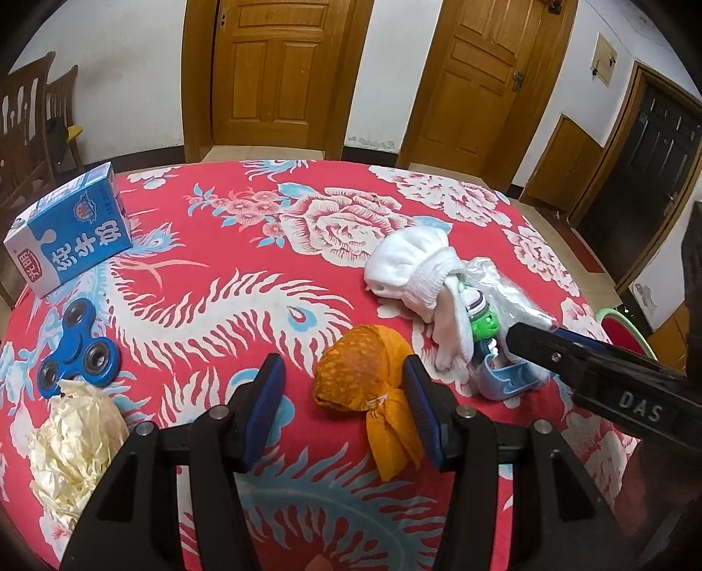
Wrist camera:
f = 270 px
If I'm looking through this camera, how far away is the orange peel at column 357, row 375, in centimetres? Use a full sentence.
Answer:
The scene depth at the orange peel at column 357, row 375 is 10.5cm.
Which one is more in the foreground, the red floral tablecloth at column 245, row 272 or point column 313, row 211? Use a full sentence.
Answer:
The red floral tablecloth at column 245, row 272 and point column 313, row 211 differ in depth, and the closer of them is the red floral tablecloth at column 245, row 272.
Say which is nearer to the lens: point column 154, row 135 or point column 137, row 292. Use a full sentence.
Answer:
Between point column 154, row 135 and point column 137, row 292, the lens is nearest to point column 137, row 292.
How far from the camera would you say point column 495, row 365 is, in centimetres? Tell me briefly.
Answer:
The depth of point column 495, row 365 is 14.7cm.
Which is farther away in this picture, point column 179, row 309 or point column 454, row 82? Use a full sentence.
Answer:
Comparing how far point column 179, row 309 and point column 454, row 82 are from the camera, the farther is point column 454, row 82.
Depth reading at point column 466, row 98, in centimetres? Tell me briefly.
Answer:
Point column 466, row 98 is at a depth of 140.1cm.
